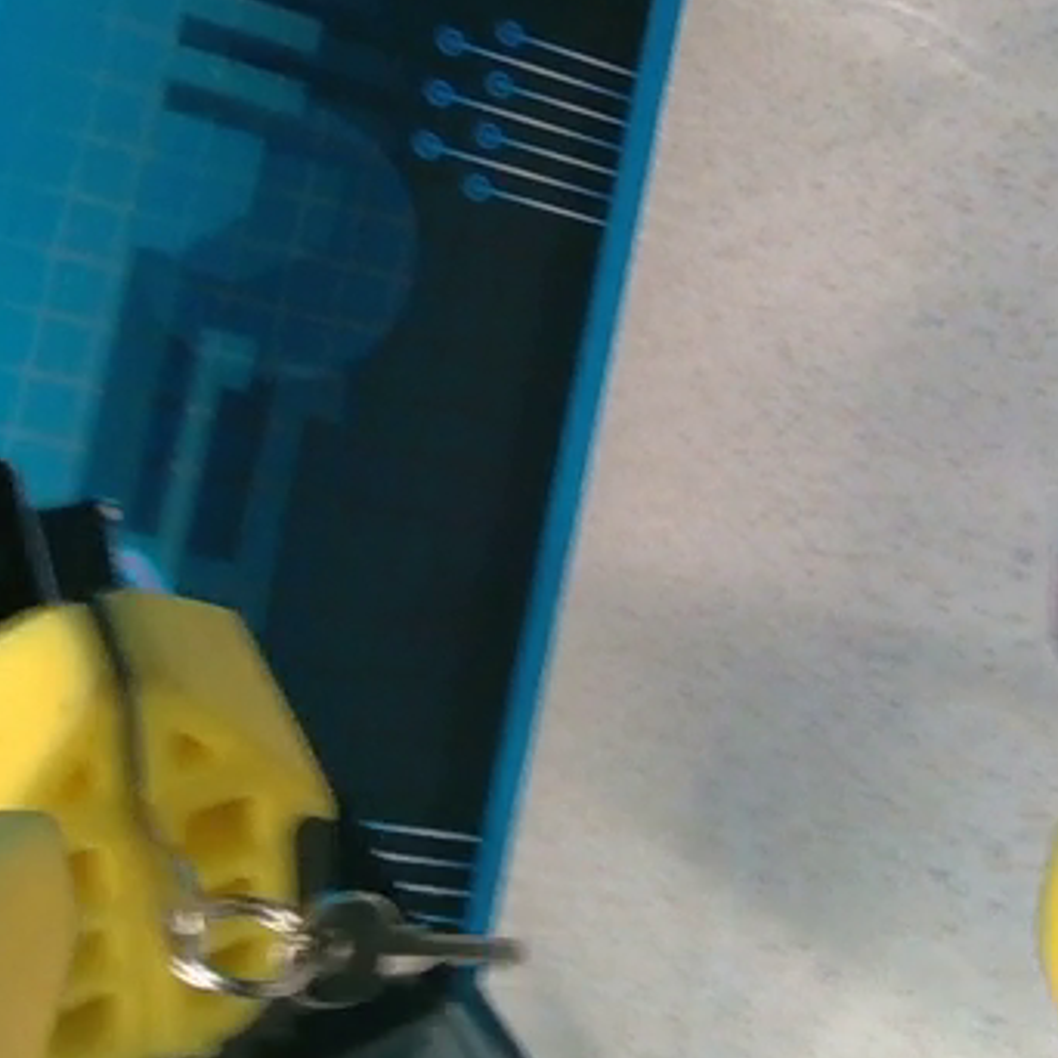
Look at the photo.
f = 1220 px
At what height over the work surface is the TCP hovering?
To bring its tips level with the work surface, the hand must descend 232 mm.

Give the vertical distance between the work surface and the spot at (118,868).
The spot at (118,868) is 259 mm above the work surface.

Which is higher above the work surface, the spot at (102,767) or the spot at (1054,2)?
The one that's higher is the spot at (102,767).

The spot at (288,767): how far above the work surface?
The spot at (288,767) is 241 mm above the work surface.

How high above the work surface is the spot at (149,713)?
Measured up from the work surface, the spot at (149,713) is at 260 mm.

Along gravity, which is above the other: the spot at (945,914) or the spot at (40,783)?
Of the spot at (945,914) and the spot at (40,783), the spot at (40,783) is higher.

